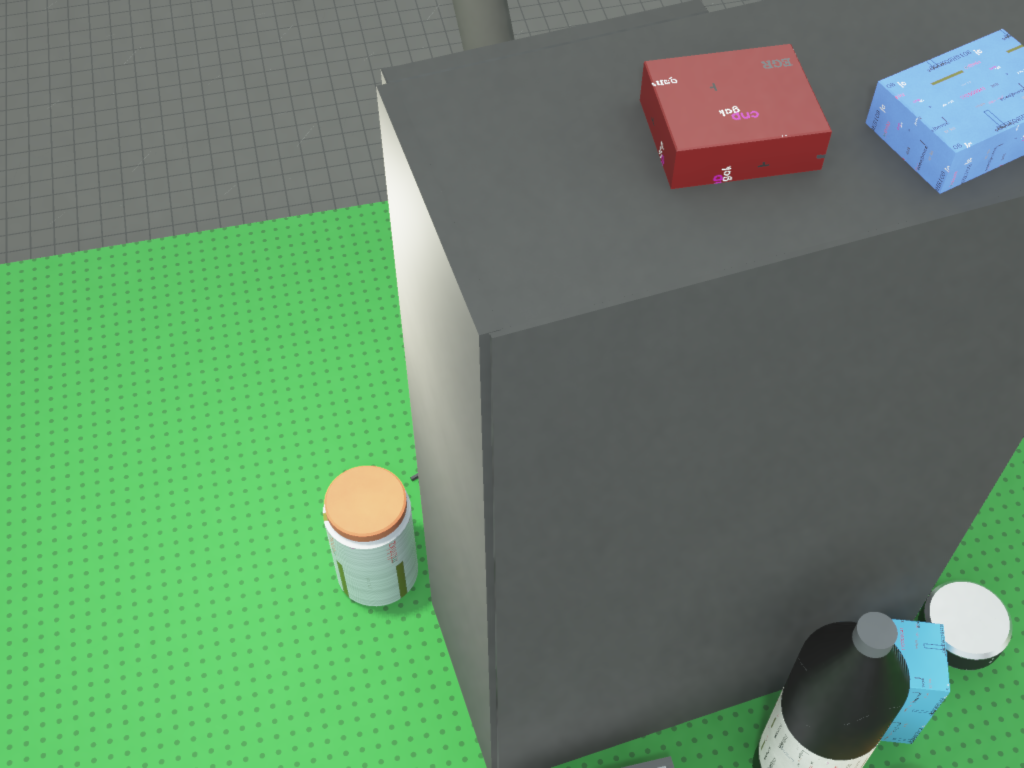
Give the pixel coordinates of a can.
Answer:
(969, 623)

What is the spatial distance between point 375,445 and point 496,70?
2.357 ft

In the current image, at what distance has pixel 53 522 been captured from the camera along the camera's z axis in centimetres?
135.1

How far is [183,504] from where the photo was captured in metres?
1.36

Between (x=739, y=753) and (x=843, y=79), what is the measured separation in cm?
70.1

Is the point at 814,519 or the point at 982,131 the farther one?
the point at 814,519

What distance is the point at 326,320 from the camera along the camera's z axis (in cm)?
151.2

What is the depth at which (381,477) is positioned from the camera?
1213mm

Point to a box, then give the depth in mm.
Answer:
(956,111), 686 mm

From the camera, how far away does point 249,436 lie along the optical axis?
1.42 meters

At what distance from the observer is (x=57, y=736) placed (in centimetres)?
121.6

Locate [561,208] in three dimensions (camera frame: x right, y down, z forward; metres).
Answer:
(0.027, -0.095, 0.687)

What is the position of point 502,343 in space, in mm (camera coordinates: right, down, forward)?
(-5, -20, 642)

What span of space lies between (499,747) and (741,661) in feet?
0.75

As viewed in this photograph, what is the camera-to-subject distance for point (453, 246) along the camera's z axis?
0.67 meters

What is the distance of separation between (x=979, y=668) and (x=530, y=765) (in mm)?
454

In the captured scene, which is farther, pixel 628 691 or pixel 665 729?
pixel 665 729

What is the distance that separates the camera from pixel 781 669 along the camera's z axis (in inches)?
47.09

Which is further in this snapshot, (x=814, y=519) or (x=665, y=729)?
(x=665, y=729)
